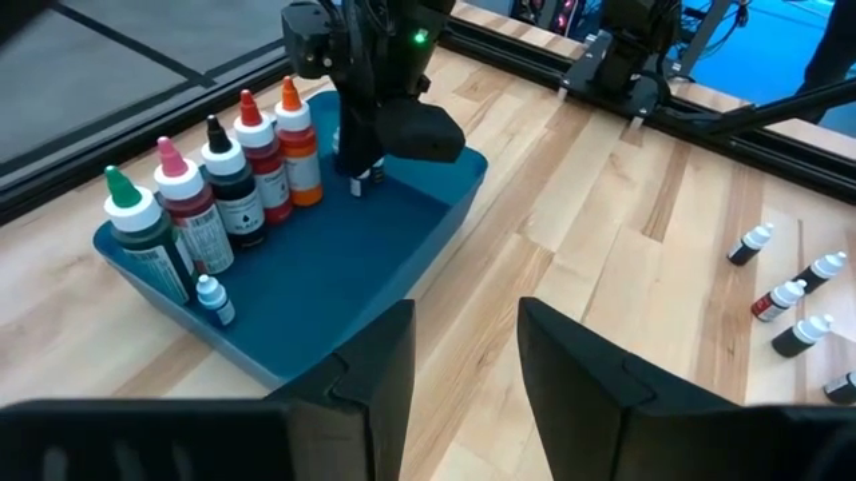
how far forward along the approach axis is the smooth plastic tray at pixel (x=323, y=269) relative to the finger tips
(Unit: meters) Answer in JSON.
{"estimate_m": 0.241}

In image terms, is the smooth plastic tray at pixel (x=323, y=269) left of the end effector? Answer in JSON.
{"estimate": true}

